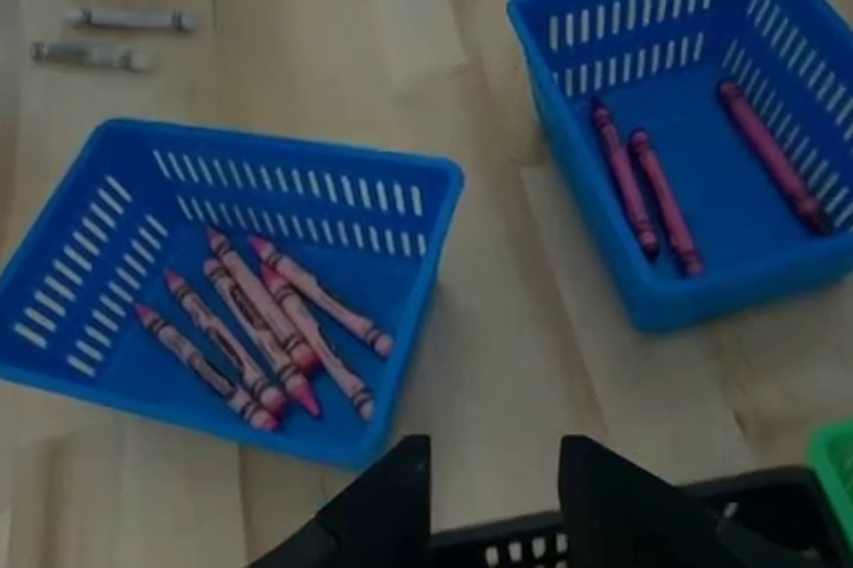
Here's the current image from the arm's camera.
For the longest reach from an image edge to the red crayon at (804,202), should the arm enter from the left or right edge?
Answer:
left
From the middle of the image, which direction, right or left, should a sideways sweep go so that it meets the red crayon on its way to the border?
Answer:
right
